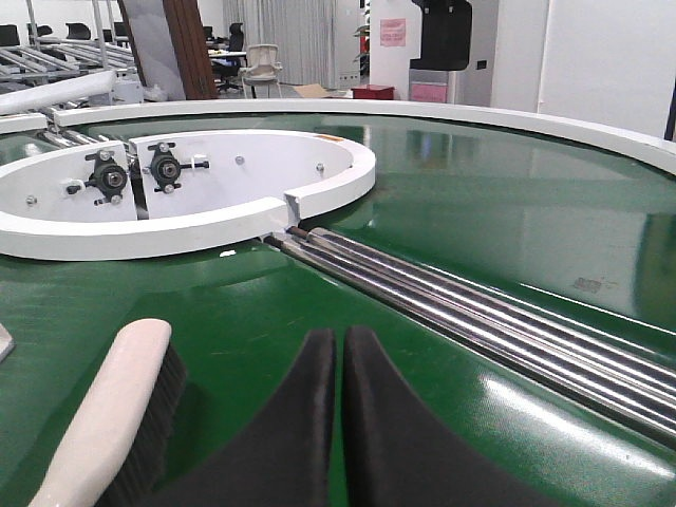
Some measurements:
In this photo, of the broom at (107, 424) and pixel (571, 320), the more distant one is pixel (571, 320).
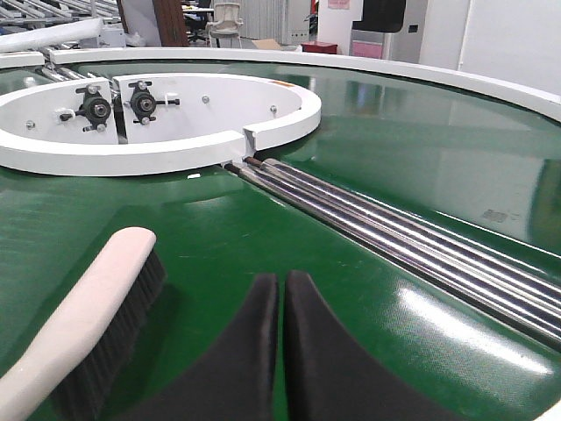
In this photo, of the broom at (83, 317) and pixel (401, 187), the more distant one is pixel (401, 187).
